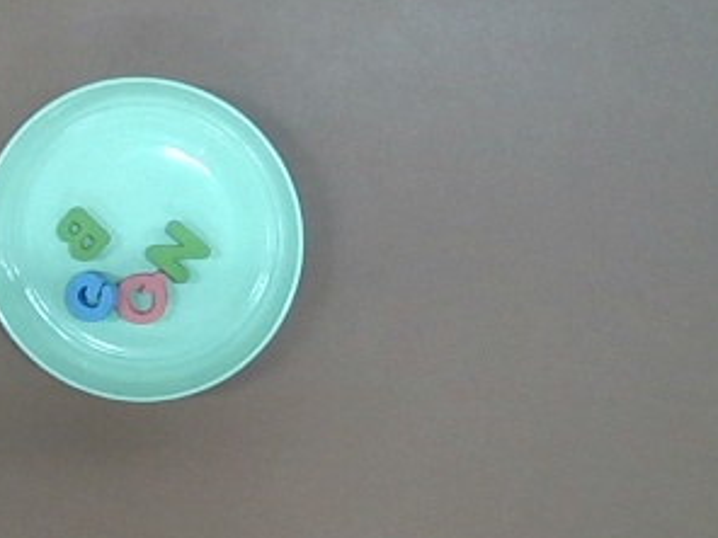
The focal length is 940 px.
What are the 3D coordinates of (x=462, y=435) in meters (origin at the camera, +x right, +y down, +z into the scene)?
(0.064, 0.107, 0.622)

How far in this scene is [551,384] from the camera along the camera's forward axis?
0.623m

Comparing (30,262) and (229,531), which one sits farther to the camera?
(229,531)

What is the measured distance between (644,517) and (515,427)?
0.105m

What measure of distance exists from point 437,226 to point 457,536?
0.206m

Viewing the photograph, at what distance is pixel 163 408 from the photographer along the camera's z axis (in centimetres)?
59.7

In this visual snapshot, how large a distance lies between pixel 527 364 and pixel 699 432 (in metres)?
0.120

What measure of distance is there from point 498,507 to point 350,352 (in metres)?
0.143

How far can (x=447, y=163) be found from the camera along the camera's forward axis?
1.952ft

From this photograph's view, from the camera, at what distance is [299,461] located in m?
0.612

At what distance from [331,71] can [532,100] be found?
0.405 ft

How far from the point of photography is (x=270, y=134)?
580 millimetres

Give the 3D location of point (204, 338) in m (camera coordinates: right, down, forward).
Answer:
(-0.098, 0.044, 0.584)

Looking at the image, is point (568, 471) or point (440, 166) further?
point (568, 471)

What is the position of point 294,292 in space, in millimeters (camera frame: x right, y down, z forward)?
(-42, 15, 595)

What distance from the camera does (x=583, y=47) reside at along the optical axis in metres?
0.594

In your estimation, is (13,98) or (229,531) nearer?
(13,98)

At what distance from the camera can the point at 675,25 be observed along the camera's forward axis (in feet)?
1.962

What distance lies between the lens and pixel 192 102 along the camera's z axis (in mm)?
555

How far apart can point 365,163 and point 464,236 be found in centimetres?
7.7

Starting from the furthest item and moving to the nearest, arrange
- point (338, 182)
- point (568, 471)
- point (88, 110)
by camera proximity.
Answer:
point (568, 471)
point (338, 182)
point (88, 110)

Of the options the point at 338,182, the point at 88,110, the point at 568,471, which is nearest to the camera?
the point at 88,110

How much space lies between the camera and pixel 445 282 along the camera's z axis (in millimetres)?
606
